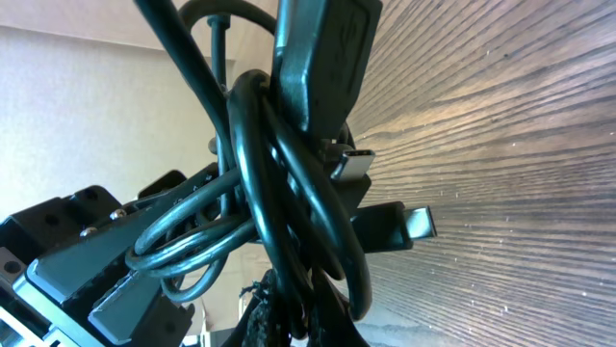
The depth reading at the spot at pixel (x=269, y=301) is 71mm.
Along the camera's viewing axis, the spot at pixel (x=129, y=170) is 837mm out.
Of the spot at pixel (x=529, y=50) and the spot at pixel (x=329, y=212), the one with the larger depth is the spot at pixel (x=529, y=50).
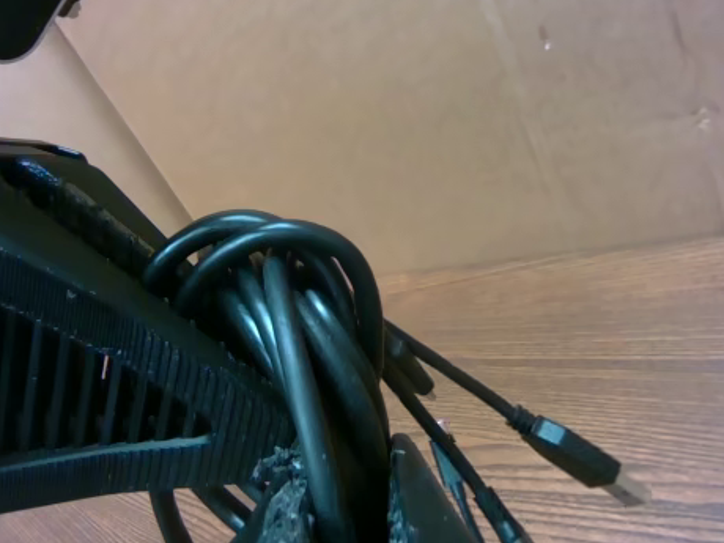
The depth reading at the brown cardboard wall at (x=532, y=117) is 493mm.
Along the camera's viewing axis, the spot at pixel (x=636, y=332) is 422mm out.
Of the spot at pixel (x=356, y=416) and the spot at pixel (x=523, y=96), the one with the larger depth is the spot at pixel (x=523, y=96).
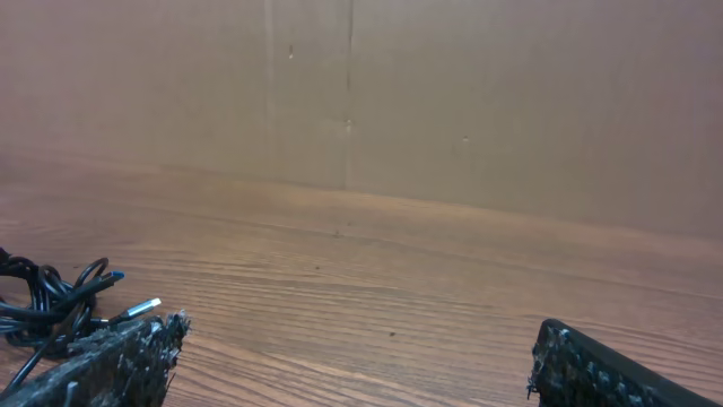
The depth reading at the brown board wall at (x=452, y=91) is 558mm.
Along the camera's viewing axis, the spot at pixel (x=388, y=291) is 406mm out.
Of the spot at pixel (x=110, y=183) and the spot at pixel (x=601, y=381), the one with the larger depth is the spot at pixel (x=110, y=183).
